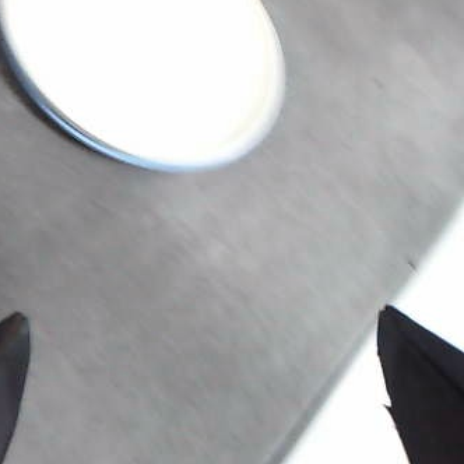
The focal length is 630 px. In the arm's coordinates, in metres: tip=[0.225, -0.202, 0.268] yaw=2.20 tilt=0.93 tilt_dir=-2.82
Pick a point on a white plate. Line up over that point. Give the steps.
White plate: at (141, 28)
Where the gripper would land: (27, 454)
Gap right in the picture ≈ 0.042 m
Gap up in the picture ≈ 0.281 m
Picture right, in the arm's axes = (cos(yaw), sin(yaw)) = (cos(2.20), sin(2.20)) = (-0.589, 0.808)
Picture up, in the arm's axes = (-sin(yaw), cos(yaw)) = (-0.808, -0.589)
Move = gap right × picture right + gap up × picture up = 0.042 × (-0.589, 0.808) + 0.281 × (-0.808, -0.589) = (-0.252, -0.132) m
Target = tip + move = (0.225, -0.202) + (-0.252, -0.132) = (-0.027, -0.334) m
Distance to move = √((-0.252)² + (-0.132)²) = 0.284 m
Lined up before moving (within 0.02 m)? 0.284 ≥ 0.02, so no
